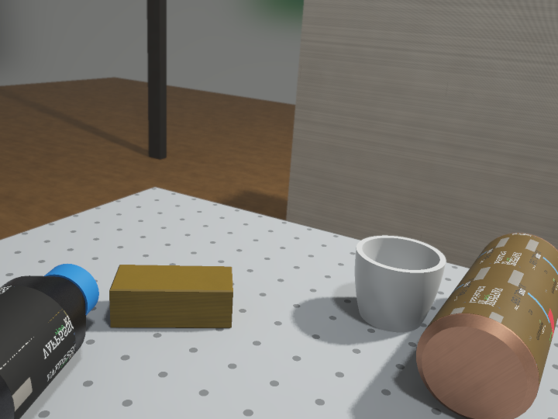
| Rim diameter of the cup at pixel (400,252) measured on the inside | 4.6 cm |
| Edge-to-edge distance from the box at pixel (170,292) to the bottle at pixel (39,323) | 0.5 cm |
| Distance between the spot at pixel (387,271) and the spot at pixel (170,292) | 12.0 cm |
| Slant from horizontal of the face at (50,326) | 56° |
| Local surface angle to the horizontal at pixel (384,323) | 74° |
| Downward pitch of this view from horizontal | 20° |
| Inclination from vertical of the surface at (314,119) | 0° |
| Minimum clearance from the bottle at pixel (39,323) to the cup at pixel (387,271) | 14.6 cm |
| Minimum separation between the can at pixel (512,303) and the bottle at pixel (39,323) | 15.8 cm |
